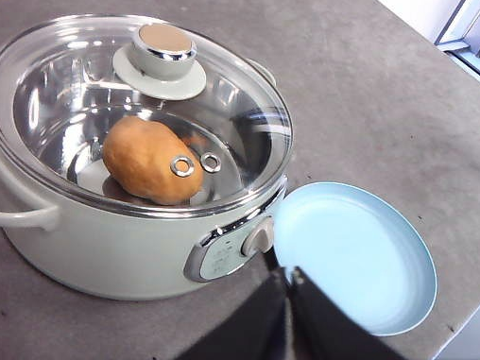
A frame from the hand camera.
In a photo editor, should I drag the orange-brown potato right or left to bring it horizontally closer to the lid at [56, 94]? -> left
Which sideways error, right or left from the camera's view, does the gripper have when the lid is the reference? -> right
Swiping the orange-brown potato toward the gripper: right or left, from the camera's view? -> right
